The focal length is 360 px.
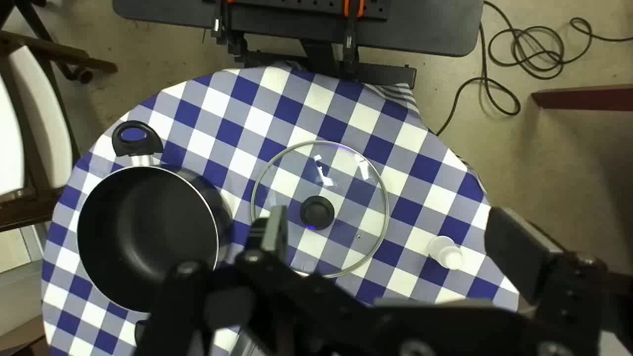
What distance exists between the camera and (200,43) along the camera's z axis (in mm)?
1487

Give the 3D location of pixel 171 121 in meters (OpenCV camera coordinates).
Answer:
(-0.269, -0.106, 0.676)

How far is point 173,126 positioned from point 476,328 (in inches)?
26.58

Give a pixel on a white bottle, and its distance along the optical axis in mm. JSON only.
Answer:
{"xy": [445, 252], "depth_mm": 544}

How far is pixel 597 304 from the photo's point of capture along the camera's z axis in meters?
0.088

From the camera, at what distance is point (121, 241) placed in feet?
2.276

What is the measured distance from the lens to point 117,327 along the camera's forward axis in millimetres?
729

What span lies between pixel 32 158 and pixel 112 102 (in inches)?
23.84

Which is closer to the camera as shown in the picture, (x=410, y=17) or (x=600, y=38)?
(x=410, y=17)

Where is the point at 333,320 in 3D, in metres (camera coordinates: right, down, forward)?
(0.004, 0.032, 0.083)

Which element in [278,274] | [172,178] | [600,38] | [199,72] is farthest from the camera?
[199,72]

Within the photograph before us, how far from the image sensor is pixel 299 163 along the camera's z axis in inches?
25.21

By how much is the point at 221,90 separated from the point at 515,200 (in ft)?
3.614

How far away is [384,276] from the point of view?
63.6 cm

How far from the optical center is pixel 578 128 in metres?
1.239

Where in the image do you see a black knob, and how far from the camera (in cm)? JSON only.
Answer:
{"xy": [316, 212], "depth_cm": 57.8}

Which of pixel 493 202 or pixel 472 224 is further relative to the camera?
pixel 493 202

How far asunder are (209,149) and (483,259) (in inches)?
20.34

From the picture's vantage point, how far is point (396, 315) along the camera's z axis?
0.090 meters
